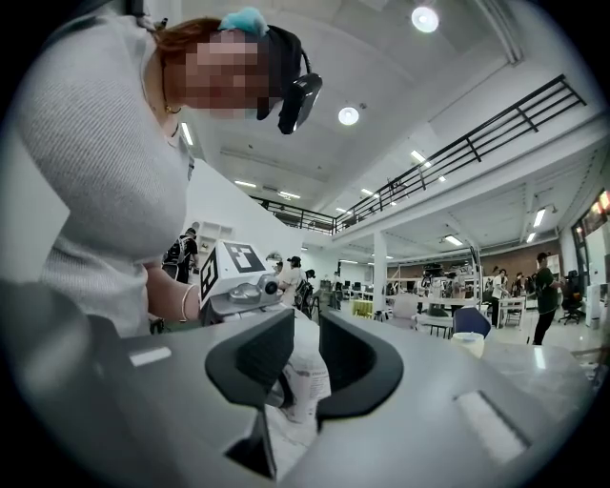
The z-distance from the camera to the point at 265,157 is 583.4 cm.
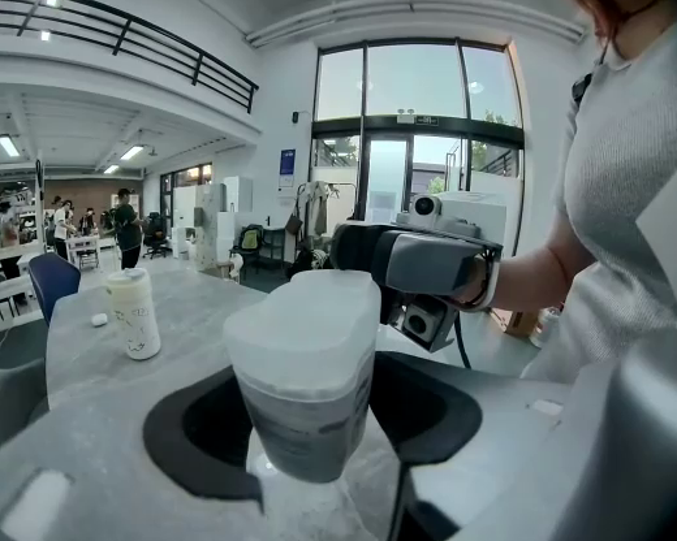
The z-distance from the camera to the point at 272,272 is 337.8 cm.
